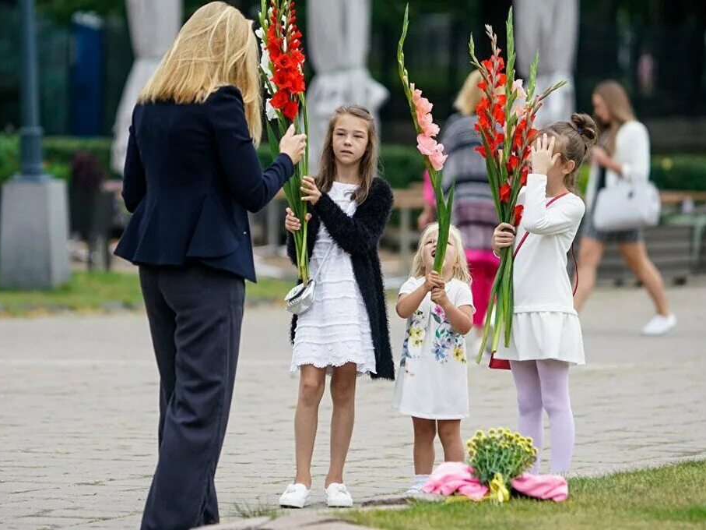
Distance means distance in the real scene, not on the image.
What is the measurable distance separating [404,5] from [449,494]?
4653 cm

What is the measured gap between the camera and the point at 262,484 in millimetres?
14320

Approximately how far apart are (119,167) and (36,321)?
11052 mm

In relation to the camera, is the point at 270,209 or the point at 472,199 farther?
the point at 270,209

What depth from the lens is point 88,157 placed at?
1396 inches

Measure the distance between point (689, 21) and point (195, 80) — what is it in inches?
2315

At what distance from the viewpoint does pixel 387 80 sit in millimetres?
58157

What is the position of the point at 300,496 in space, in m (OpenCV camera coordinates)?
(-0.19, 0.83, 12.86)

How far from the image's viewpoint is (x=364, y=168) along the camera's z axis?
1363 cm

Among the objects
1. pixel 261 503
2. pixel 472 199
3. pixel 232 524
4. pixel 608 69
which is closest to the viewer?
pixel 232 524

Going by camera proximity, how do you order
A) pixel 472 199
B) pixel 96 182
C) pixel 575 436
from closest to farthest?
pixel 575 436 → pixel 472 199 → pixel 96 182

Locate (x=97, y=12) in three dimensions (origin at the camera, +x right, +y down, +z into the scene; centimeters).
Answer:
(-461, -456, 6468)

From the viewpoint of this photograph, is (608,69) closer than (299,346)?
No

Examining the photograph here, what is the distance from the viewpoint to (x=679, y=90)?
62.0 metres

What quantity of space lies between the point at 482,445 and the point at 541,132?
6.54ft

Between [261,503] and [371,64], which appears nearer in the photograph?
[261,503]

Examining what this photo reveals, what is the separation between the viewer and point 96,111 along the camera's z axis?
55.8m

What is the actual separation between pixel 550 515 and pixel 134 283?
20823 millimetres

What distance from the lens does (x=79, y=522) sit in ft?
41.3

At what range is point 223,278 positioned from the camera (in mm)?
11656

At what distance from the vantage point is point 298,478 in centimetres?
1316

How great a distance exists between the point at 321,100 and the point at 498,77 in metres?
24.2

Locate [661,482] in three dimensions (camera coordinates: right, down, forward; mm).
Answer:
(1112, 782, 12923)
